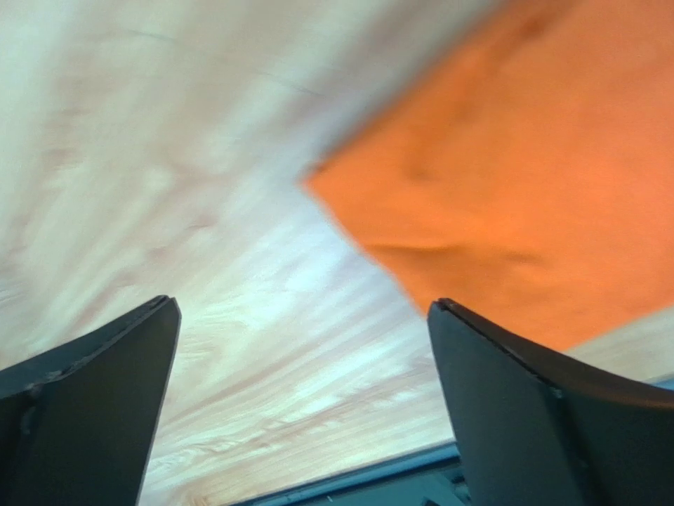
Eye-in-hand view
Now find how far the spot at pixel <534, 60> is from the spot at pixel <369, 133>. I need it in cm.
8.6
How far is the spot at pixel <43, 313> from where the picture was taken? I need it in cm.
44.3
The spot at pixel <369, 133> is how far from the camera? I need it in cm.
25.5
